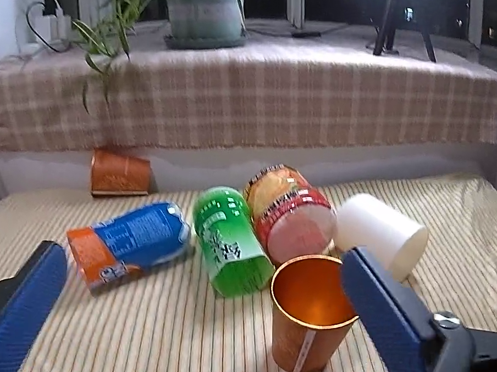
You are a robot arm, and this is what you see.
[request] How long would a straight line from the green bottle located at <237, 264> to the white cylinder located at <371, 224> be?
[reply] 14.3 cm or so.
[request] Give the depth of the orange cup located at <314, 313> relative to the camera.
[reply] The camera is 25.0 cm from the orange cup located at <314, 313>.
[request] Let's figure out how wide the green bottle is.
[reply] That'd be about 5.5 cm.
